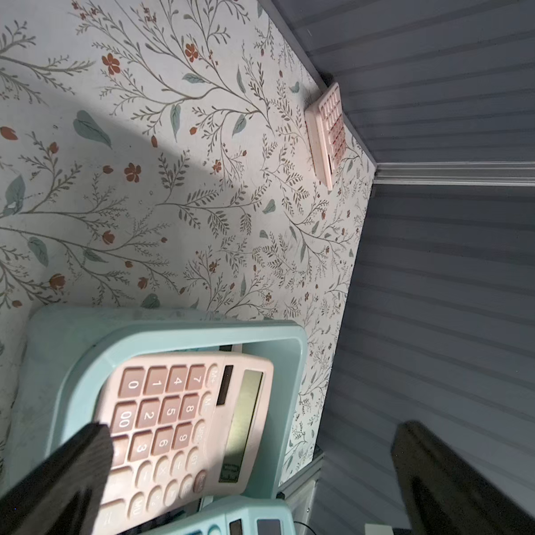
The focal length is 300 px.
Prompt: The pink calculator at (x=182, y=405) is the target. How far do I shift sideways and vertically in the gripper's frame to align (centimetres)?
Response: Shift 4.8cm to the left and 9.5cm down.

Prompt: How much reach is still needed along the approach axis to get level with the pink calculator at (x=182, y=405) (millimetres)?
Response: About 91mm, forward only.

